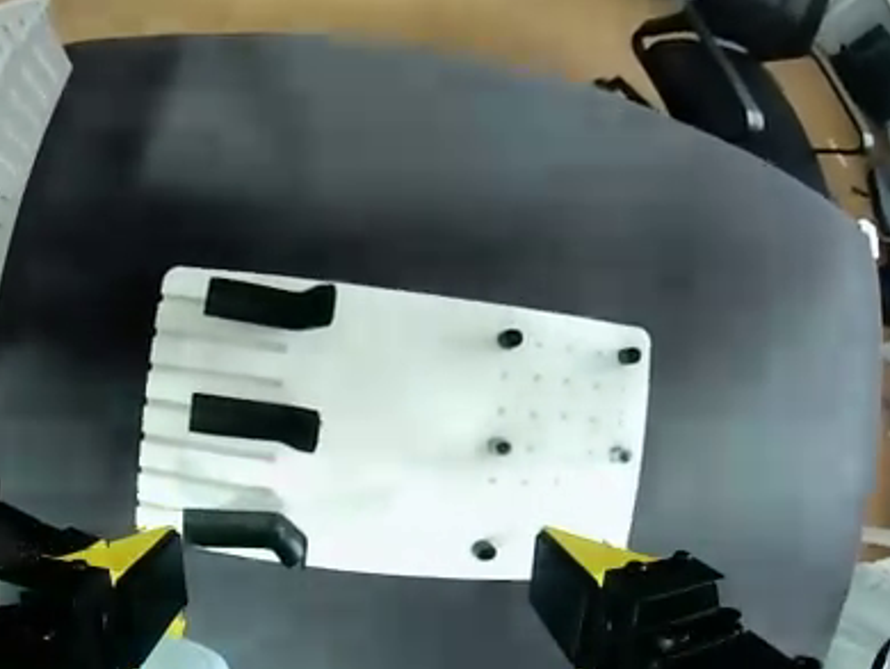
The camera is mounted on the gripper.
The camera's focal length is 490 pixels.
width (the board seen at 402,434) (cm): 15.7
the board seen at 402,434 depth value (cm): 25.9
